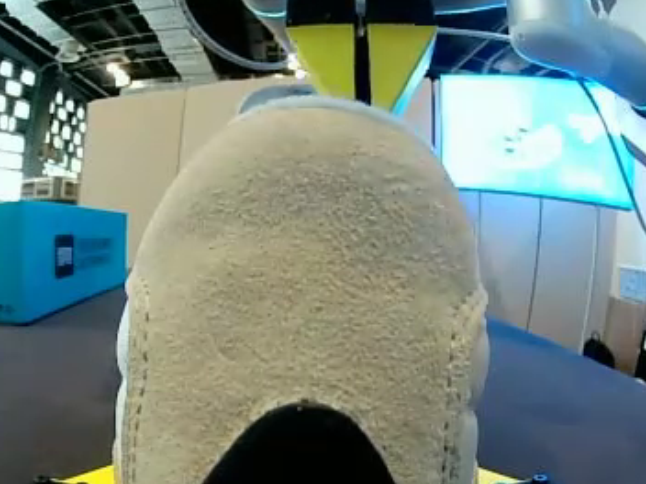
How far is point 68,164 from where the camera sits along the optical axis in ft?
16.62

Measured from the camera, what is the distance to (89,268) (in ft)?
1.67

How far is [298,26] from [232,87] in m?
2.52

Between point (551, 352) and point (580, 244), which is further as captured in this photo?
point (580, 244)

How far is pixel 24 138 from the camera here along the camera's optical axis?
4.59 m

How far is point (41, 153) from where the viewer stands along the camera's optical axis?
4.75 m

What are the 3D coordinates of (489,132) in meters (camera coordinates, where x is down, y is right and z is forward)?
(-0.594, 0.857, 1.843)

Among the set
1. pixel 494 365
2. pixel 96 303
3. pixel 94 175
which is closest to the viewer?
pixel 494 365

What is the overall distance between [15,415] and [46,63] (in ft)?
21.92

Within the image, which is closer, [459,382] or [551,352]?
[459,382]

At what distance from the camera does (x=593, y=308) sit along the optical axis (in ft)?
7.54

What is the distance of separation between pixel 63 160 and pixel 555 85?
6.22 m

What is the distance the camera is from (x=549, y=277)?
7.499 feet

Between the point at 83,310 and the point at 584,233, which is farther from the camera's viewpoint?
the point at 584,233

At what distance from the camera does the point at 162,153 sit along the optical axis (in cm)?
240.3

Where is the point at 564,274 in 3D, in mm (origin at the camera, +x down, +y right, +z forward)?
(143, 1640, 2270)

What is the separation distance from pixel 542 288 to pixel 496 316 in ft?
1.27

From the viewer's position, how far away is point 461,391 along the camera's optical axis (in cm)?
5.4

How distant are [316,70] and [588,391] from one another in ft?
1.08

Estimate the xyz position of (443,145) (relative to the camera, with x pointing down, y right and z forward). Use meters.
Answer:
(-0.531, 0.639, 1.974)

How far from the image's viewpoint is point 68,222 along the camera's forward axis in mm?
441

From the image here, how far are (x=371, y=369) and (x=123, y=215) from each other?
28.55 inches

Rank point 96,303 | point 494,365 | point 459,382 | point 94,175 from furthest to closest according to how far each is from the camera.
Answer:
point 94,175, point 96,303, point 494,365, point 459,382
